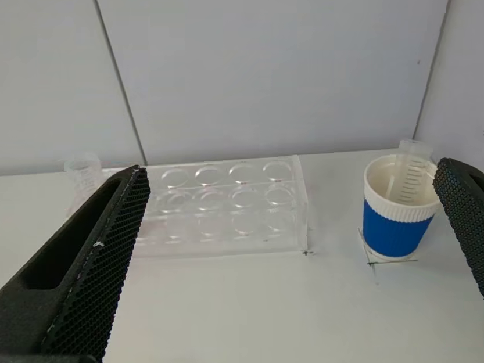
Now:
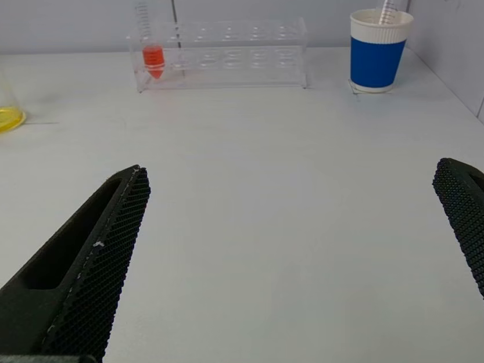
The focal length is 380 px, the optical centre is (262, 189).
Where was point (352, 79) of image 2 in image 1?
[367, 242]
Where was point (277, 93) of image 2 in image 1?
[269, 266]
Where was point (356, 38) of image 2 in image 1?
[371, 206]
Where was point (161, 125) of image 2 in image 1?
[119, 355]
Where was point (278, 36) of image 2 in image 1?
[263, 141]
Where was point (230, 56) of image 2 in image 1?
[206, 189]
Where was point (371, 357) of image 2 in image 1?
out of view
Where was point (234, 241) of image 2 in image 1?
out of view
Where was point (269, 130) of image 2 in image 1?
[264, 362]
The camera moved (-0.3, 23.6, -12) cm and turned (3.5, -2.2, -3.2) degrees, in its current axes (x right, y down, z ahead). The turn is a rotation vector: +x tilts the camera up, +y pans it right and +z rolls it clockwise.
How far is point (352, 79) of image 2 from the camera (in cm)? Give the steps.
In image 1: (367, 242)
Lens distortion: small
Without the rotation = (367, 242) rotated by (-3.5, 2.2, 3.2) degrees = (380, 273)
Shift in y = 273 - 79 = 194 px
Pixels from centre = 273 - 189 = 84 px
Depth = (focal length * move down - pixels from centre * move ahead) / shift = (380 * 23.6 - 84 * (-12)) / 194 = (8968 - (-1008)) / 194 = 9976 / 194 = 51.4 cm
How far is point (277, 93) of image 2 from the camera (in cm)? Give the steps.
In image 1: (269, 266)
Lens distortion: small
Without the rotation = (269, 266) rotated by (-3.5, 2.2, 3.2) degrees = (279, 291)
Shift in y = 291 - 93 = 198 px
Pixels from centre = 291 - 189 = 102 px
Depth = (focal length * move down - pixels from centre * move ahead) / shift = (380 * 23.6 - 102 * (-12)) / 198 = (8968 - (-1224)) / 198 = 10192 / 198 = 51.5 cm
